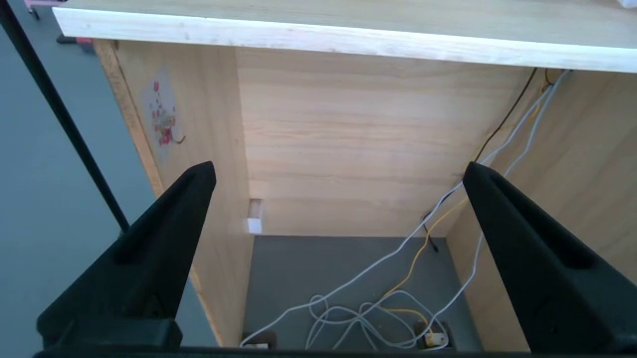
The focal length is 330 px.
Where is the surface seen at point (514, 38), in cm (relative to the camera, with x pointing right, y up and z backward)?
(13.0, 10.0, -22.6)

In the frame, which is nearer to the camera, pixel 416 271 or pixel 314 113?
pixel 314 113

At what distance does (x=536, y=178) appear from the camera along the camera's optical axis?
847mm

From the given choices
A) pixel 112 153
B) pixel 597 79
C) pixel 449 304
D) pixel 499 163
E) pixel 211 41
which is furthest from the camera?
pixel 112 153

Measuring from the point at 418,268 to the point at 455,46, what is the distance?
3.501ft

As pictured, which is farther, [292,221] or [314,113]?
[292,221]

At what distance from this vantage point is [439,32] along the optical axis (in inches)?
8.90

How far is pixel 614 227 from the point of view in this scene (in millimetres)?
660

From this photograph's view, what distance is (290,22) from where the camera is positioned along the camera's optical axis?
0.21 meters

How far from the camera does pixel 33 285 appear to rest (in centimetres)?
109.1

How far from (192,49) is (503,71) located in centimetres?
71.0

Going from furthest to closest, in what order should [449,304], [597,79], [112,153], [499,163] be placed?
1. [112,153]
2. [449,304]
3. [499,163]
4. [597,79]

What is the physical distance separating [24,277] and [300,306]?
896 millimetres

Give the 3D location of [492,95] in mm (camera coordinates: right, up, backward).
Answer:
(434, 229, -851)

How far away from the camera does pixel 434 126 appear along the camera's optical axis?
0.91m

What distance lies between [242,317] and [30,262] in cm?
76.2

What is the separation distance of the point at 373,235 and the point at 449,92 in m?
0.60

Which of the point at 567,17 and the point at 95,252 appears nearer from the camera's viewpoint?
the point at 567,17

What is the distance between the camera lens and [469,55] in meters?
0.23

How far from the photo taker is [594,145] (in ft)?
2.30

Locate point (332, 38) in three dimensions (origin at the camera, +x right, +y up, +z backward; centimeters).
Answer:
(0.9, 9.7, -21.9)

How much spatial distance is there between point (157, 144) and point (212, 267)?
32.9cm

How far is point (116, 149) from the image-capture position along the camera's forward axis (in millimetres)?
1466
